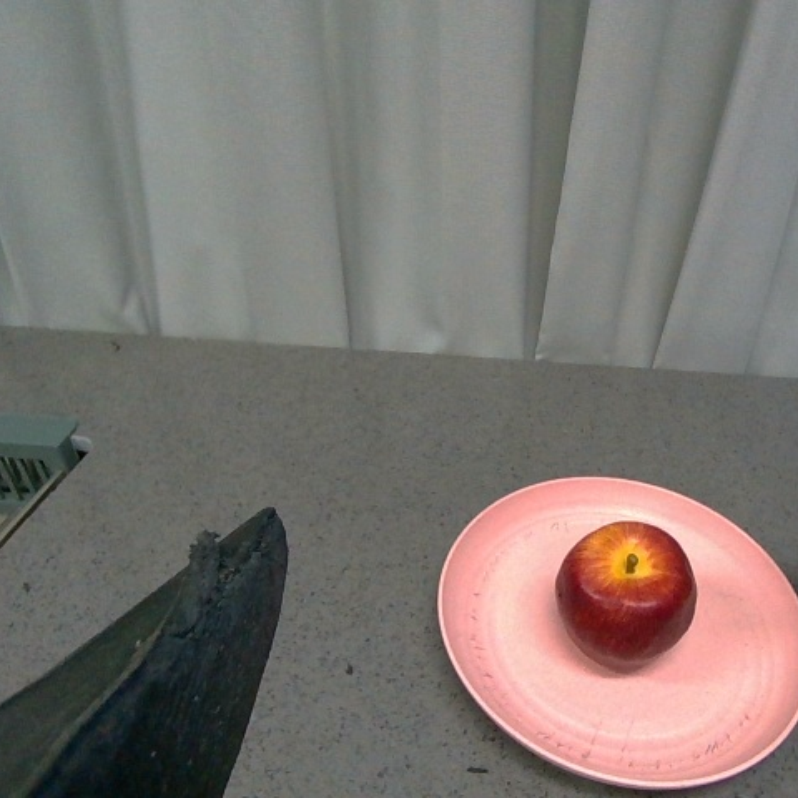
Operator: Say someone nudges the plate at (712, 707) straight toward the middle of the picture. Would it slide right or left?
Robot: left
Operator: Would a rightward sideways sweep of the gripper, in the camera's view, be the direction that could clip the apple?
Robot: yes
Operator: To bring the apple within the gripper's grasp, should the gripper travel toward the camera image's left side?
Robot: no
Operator: Sweeping sideways from the photo's centre, which direction gets you to the edge without ever passing the plate at (712, 707), left or right?
Robot: left
